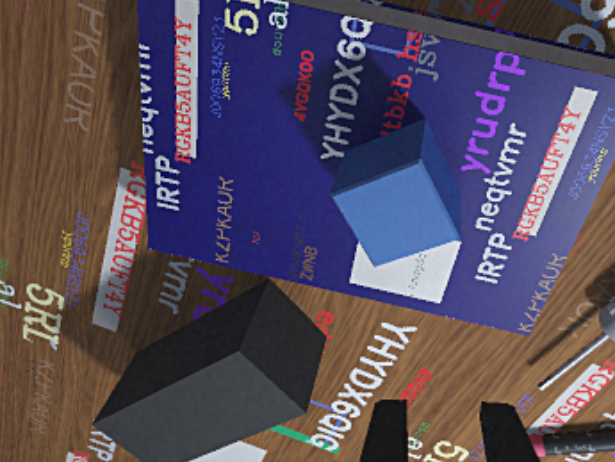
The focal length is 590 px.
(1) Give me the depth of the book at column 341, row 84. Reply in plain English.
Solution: It's 22.4cm away.
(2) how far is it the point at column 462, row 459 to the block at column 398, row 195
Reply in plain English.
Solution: It's about 24.9cm.
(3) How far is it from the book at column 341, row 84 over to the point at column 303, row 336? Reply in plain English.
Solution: Roughly 15.2cm.
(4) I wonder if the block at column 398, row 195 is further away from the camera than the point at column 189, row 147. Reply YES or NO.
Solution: NO
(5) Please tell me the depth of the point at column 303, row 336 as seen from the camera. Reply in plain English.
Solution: About 32.6cm.
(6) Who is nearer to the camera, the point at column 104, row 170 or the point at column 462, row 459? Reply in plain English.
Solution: the point at column 104, row 170
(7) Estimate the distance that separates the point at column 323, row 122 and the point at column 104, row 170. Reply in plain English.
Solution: That's roughly 13.1cm.
